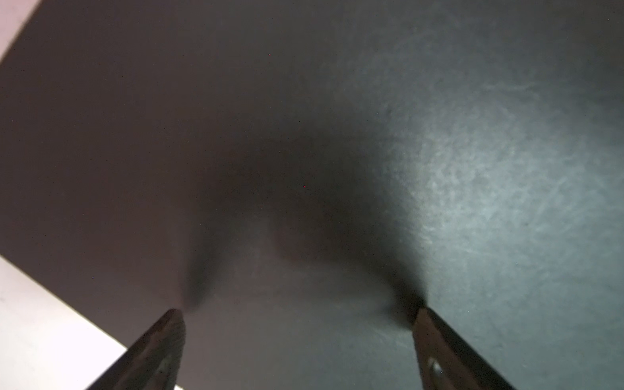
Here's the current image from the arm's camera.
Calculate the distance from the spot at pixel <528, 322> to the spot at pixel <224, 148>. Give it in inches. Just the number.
4.7
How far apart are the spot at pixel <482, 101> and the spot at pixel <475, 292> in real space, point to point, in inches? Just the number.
2.4
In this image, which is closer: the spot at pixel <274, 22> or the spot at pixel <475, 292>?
spot at pixel <274, 22>
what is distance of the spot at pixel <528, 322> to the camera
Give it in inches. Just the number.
4.1
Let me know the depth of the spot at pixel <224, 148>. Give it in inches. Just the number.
3.0
